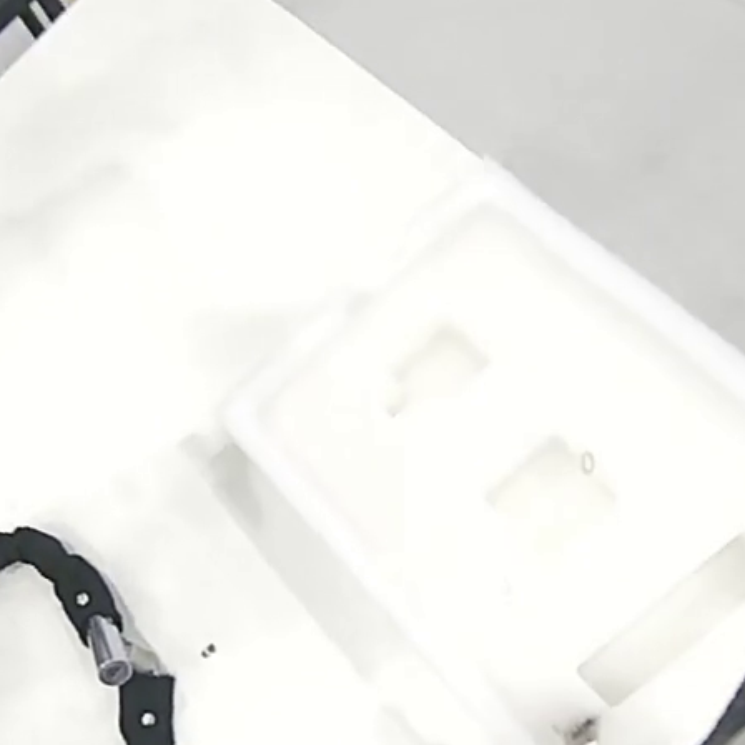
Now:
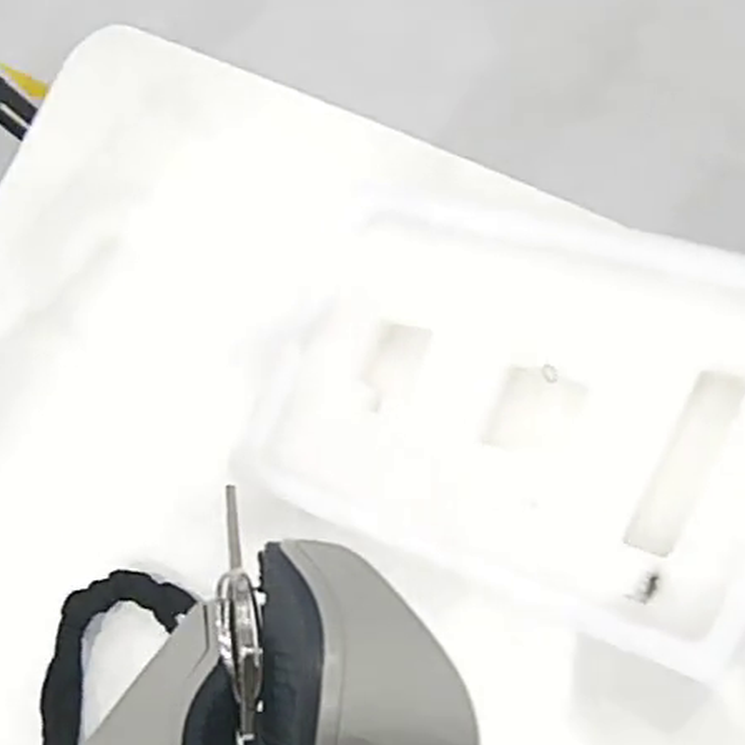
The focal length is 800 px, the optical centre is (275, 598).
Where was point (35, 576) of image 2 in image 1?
out of view
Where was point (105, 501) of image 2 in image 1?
[34, 446]
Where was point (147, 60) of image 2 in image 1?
out of view
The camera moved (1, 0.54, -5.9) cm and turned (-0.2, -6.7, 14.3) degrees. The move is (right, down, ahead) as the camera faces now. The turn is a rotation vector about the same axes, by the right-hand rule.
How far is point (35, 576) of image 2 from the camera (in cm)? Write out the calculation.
In image 1: out of view, so can't triangulate
Depth ≈ 63.3 cm
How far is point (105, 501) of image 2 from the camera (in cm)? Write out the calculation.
In image 1: (34, 446)
Lens distortion: small
With the camera's turn undone = (34, 446) rotated by (0.2, 6.7, -14.3) degrees = (103, 499)
Disparity in x = 103 - 105 = -2 px, too small to triangulate
Depth ≈ 60.6 cm
